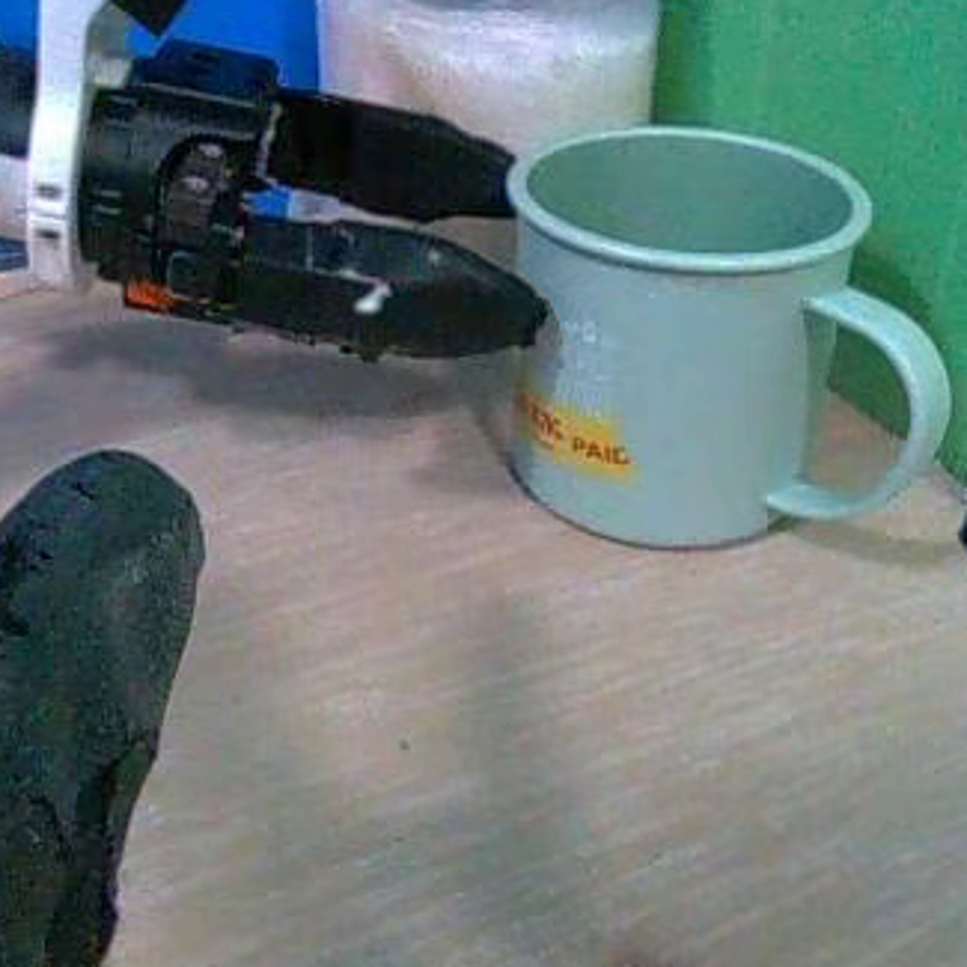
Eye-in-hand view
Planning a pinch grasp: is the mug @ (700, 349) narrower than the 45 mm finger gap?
No

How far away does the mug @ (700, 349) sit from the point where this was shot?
Approx. 0.260 m

